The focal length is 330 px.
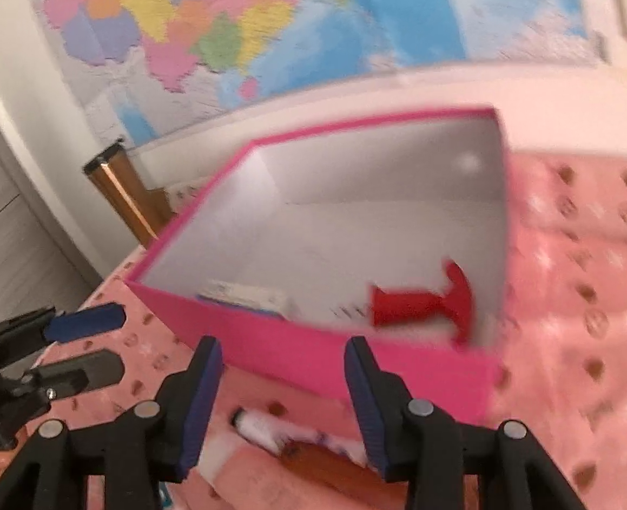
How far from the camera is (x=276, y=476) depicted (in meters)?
0.173

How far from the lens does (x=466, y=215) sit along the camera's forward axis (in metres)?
0.315

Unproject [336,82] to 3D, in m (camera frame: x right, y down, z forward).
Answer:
(0.029, -0.193, 0.338)

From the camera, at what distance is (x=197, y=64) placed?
0.391m

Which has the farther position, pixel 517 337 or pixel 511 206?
pixel 517 337

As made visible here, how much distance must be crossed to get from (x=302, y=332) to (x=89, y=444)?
11.6cm

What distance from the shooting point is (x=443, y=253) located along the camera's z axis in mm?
294

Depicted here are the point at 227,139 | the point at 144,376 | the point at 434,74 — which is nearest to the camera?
the point at 434,74

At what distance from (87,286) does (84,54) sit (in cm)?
115.3

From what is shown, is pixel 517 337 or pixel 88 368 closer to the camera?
pixel 88 368

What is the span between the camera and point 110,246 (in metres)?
1.158

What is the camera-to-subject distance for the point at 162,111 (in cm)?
48.9

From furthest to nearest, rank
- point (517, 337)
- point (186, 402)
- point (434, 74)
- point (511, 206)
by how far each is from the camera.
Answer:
point (434, 74), point (517, 337), point (511, 206), point (186, 402)

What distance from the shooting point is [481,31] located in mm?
226

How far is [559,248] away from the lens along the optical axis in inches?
9.81

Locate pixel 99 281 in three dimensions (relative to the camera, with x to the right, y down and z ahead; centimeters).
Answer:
(-100.1, 12.1, 133.1)

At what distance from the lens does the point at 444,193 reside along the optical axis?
337 mm

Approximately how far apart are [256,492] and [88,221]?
1315mm

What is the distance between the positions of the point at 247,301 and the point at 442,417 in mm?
248

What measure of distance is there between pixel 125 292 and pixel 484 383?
19.49 inches

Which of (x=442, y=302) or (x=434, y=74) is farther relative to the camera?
(x=434, y=74)

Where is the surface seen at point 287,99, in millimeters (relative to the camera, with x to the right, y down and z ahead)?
(-29, -193, 382)

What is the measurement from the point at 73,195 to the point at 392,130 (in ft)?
3.934
